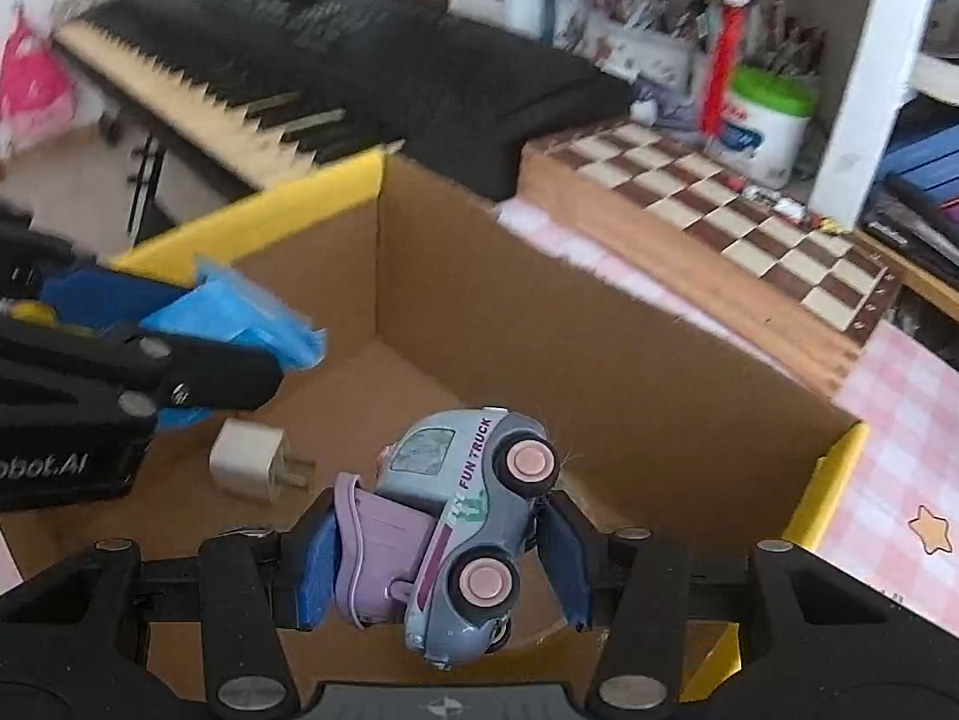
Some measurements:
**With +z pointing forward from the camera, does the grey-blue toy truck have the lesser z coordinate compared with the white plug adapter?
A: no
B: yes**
B

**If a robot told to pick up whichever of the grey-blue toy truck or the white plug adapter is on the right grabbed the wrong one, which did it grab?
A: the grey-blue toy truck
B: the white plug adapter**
B

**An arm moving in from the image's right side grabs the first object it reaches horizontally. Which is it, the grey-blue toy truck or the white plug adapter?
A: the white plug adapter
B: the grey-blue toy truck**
B

